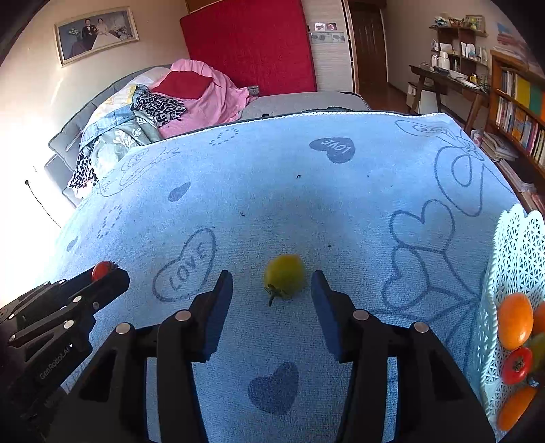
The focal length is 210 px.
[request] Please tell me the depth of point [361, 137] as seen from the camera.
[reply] 27.1 cm.
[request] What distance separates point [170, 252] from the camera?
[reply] 19.2 cm.
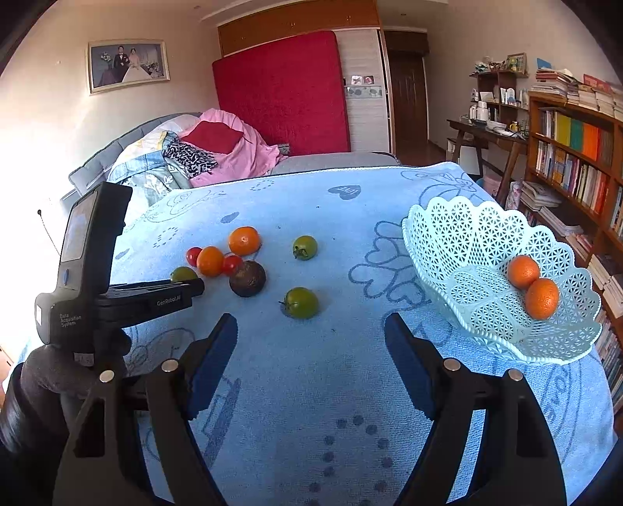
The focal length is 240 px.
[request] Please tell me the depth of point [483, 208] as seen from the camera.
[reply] 22.4 cm.
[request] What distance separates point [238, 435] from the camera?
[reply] 12.9 cm.
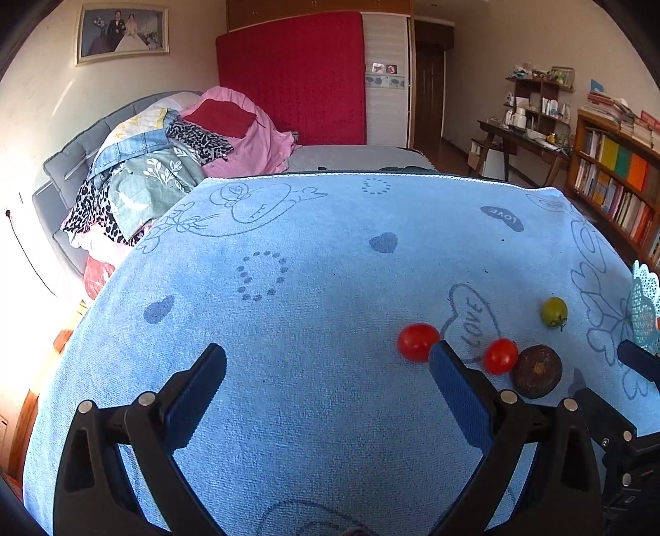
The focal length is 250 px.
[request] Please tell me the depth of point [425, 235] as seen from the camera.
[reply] 27.4 cm.
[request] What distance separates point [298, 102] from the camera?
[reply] 241.1 cm.
